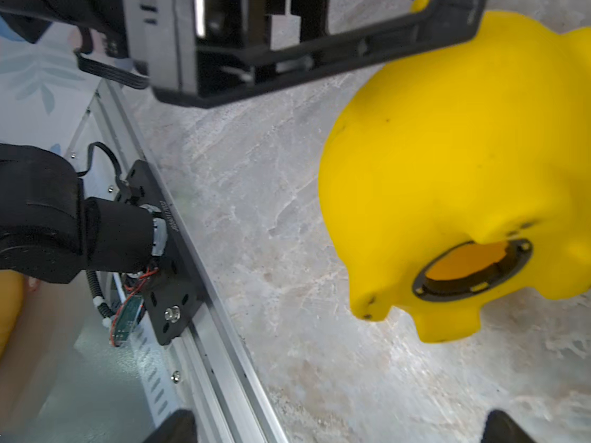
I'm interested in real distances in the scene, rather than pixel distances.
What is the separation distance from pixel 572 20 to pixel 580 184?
0.413ft

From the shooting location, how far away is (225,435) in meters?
0.282

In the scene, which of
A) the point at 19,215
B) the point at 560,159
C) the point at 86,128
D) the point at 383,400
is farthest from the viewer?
the point at 86,128

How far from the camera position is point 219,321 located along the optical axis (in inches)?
12.15

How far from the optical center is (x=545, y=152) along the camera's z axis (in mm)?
92

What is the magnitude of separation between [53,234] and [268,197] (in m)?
0.159

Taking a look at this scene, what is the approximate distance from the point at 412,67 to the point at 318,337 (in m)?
0.176

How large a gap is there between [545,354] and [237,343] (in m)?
0.214

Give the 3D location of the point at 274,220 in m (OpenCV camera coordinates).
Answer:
(-0.015, 0.000, 0.285)

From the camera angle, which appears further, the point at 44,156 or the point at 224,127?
the point at 224,127

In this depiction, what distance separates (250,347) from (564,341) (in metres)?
0.208

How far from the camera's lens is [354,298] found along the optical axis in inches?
5.11

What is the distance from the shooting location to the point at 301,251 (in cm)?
26.1

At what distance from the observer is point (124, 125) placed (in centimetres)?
48.9

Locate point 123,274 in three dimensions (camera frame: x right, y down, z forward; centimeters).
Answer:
(-16.9, 5.0, 38.7)

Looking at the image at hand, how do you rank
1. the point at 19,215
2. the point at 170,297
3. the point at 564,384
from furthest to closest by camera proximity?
the point at 170,297, the point at 19,215, the point at 564,384

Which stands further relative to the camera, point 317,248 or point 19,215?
point 19,215

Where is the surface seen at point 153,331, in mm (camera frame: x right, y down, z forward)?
(-129, 96, 353)

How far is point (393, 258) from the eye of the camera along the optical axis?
0.383 feet

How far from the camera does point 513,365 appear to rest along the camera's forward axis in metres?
0.160

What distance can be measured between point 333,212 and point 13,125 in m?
0.588

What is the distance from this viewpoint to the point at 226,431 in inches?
11.09

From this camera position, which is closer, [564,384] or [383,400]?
[564,384]
